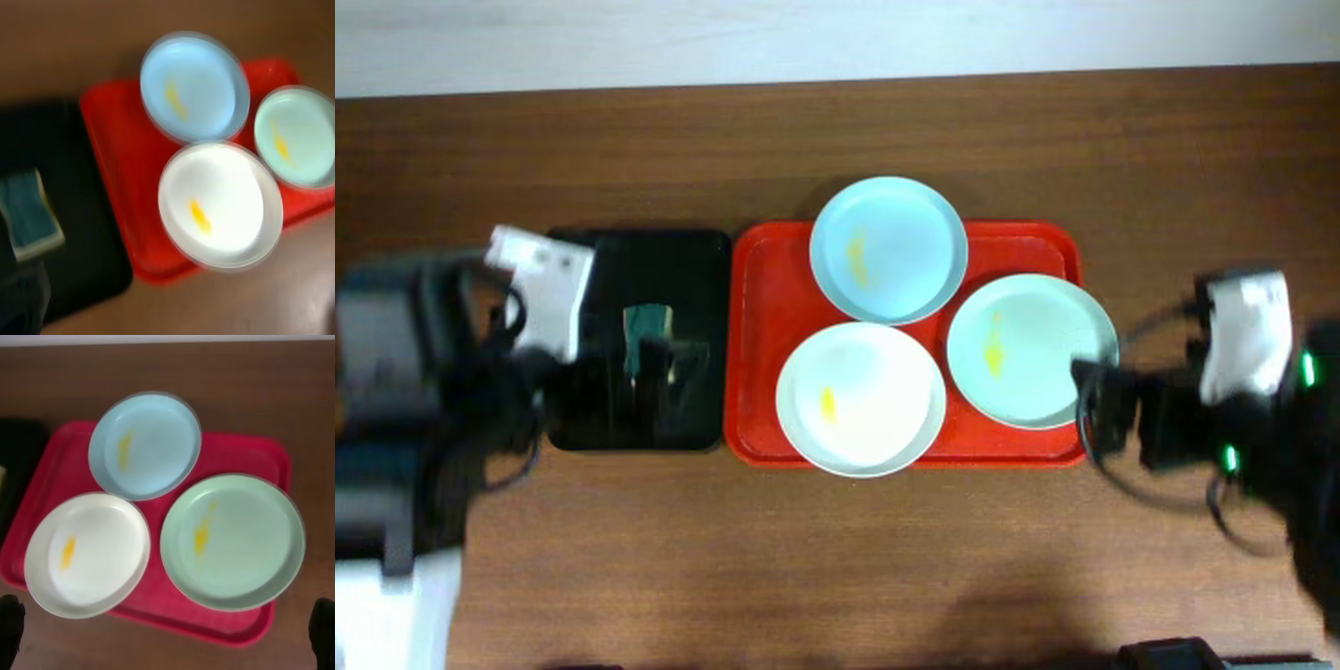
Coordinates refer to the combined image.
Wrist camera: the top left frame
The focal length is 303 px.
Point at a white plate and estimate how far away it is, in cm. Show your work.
Pixel: (220, 205)
Endpoints: (220, 142), (220, 271)
Size in the image = 271 - 142 = 129 px
Actual size ≈ 19.2 cm
Depth = focal length * actual size / size in the image = 303 * 19.2 / 129 = 45.1 cm
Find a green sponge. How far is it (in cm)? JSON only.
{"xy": [26, 214], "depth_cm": 35.3}
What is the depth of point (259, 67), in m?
0.576
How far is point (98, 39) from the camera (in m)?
0.506
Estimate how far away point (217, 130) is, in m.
0.502
